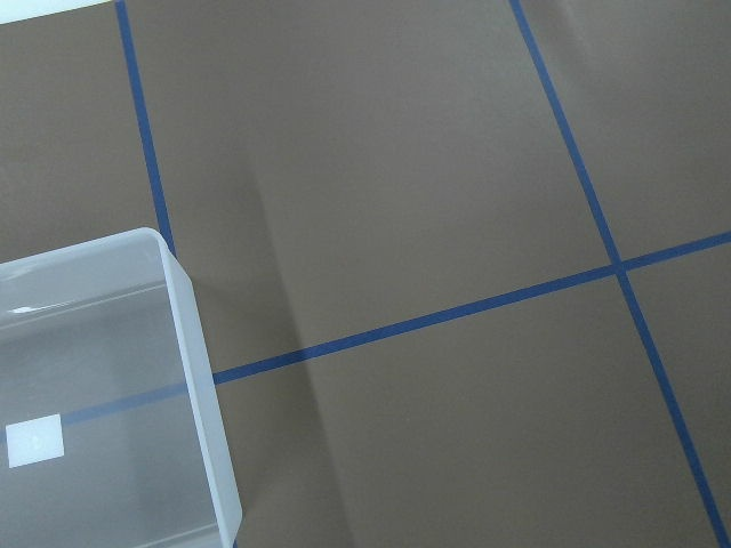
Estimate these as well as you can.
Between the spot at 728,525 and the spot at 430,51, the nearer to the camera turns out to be the spot at 728,525.
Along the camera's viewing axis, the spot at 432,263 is 497 millimetres out.
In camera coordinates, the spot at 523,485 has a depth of 455 millimetres.
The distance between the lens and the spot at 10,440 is 444 millimetres.
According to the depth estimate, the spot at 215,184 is 504 millimetres from the camera.
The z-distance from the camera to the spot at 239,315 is 477 millimetres.
